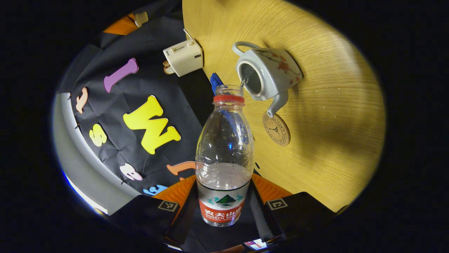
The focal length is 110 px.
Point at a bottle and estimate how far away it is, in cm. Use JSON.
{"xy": [225, 151], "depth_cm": 9.0}
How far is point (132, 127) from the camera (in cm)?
54.0
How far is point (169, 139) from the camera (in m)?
0.606
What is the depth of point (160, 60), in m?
0.472
